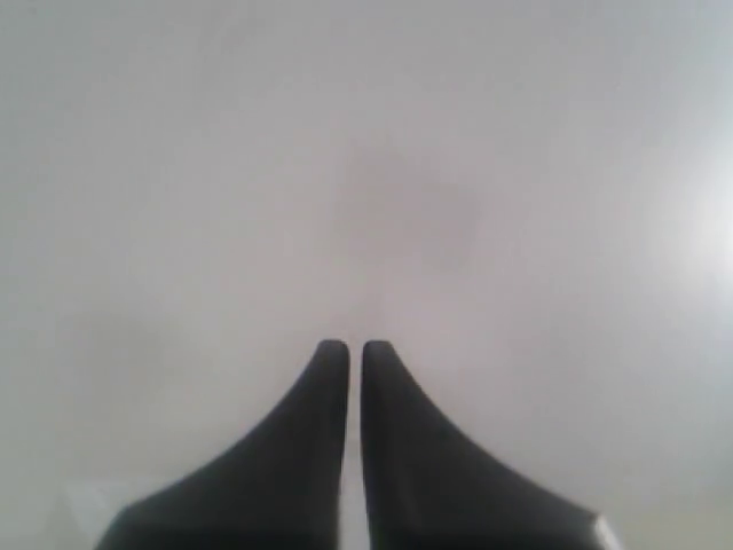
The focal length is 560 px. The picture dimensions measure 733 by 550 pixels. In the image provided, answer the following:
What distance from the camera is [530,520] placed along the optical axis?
5.6 centimetres

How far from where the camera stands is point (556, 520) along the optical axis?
0.186ft

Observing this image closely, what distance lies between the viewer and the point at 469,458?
7.2 centimetres
